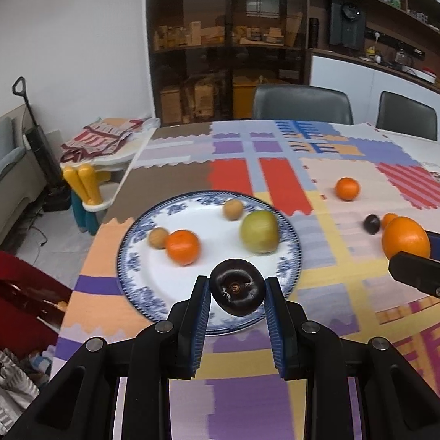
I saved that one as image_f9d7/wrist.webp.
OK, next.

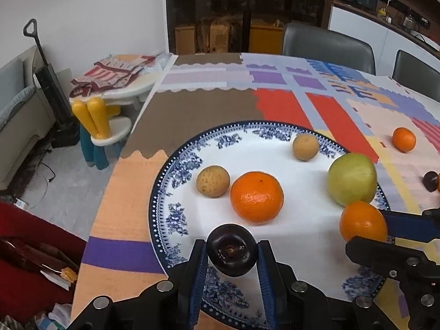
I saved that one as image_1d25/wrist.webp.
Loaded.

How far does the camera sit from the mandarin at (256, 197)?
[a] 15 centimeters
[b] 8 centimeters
a
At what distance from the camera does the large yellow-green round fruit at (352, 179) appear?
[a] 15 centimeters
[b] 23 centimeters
a
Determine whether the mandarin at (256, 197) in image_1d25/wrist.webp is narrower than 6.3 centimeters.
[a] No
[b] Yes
b
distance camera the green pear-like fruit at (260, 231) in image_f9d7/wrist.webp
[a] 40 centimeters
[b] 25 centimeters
b
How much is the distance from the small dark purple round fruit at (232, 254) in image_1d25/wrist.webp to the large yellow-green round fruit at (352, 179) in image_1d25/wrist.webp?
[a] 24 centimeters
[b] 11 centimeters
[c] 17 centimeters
b
